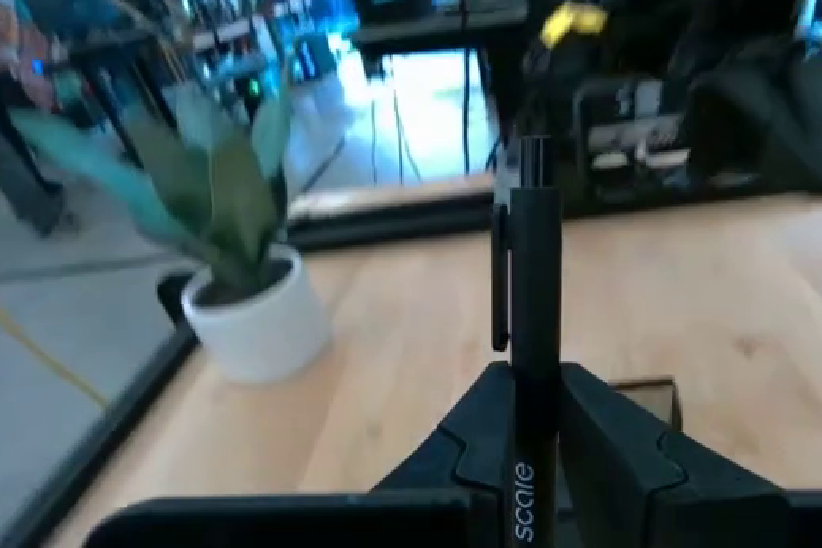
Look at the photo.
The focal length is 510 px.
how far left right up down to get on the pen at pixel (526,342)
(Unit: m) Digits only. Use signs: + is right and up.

(-0.002, +0.012)

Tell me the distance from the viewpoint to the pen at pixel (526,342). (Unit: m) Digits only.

0.098

